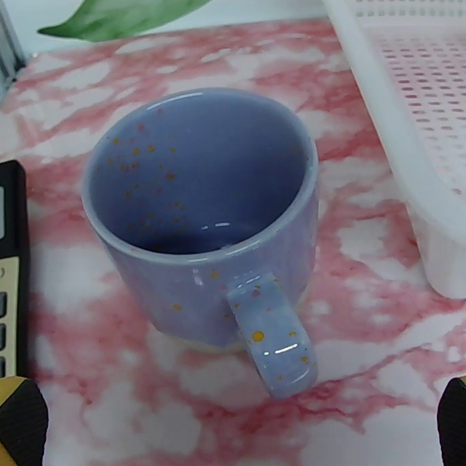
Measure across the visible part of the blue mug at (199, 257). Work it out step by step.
Actual span: about 11.0 cm
Opposite edges: (199, 348), (200, 90)
Apparent span = sqrt((200 - 199)^2 + (348 - 90)^2) = 258 px
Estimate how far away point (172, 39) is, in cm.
43.0
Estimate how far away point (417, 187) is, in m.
0.167
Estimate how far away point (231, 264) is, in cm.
14.0
